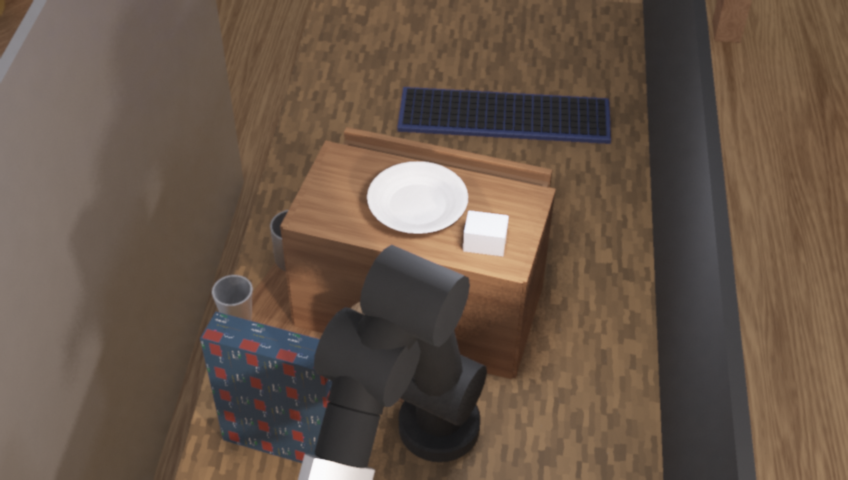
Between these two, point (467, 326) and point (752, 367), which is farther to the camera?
point (752, 367)

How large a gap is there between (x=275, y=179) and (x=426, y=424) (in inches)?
26.62

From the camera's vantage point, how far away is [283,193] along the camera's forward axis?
2.19 metres

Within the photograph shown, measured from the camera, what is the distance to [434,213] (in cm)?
180.9

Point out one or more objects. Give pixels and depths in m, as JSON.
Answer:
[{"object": "cup", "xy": [234, 296], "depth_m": 1.968}, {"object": "plate", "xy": [417, 197], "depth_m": 1.833}]

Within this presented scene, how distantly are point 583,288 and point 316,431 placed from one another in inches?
23.42

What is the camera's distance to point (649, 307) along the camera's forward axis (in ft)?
6.59

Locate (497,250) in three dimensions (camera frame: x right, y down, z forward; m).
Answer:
(0.113, 0.016, 1.744)

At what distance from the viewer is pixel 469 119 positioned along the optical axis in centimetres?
232.0

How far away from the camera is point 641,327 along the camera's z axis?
1978 millimetres

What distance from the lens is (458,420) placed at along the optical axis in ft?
5.59

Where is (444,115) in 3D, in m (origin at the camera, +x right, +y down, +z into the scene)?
(0.042, -0.256, 2.327)

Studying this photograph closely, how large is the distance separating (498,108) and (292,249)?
2.297 feet

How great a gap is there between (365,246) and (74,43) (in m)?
0.61

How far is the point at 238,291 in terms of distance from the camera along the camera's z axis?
1960mm

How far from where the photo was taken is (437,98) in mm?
2363

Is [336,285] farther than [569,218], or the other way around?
[569,218]

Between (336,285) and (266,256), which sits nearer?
(336,285)
